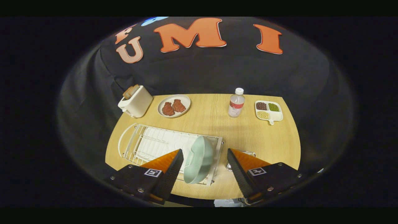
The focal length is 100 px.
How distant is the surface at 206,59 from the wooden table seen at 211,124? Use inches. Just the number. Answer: 14.0
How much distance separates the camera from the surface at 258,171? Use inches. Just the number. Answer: 2.7
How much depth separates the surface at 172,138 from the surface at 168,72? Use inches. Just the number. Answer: 3.6
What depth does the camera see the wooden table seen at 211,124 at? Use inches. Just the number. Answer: 17.9
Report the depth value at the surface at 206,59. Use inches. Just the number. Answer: 16.6
